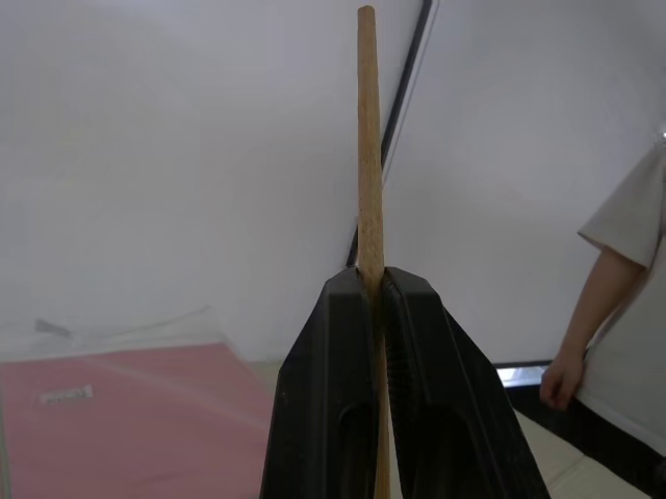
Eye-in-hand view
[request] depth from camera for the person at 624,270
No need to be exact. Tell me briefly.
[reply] Maybe 78cm.
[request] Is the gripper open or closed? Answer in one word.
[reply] Closed
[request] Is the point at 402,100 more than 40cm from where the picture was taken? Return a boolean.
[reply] true
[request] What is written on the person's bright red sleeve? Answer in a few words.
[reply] The sleeve is pale, not bright red.
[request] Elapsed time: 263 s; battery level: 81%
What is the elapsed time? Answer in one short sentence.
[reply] The elapsed time is 263 s.
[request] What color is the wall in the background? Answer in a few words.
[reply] Plain white or light gray.
